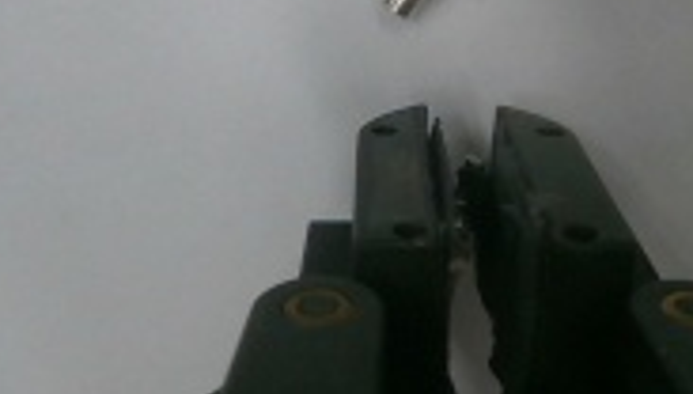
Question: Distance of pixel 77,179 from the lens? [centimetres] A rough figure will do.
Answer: 12 cm, roughly.

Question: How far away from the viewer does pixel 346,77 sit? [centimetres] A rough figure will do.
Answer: It's about 11 cm away.

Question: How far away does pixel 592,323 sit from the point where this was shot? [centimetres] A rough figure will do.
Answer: Pixel 592,323 sits about 7 cm away.

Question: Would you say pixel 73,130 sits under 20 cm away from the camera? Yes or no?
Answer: Yes

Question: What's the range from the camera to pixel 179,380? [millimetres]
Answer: 123 mm, roughly.

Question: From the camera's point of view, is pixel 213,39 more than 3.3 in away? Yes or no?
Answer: Yes

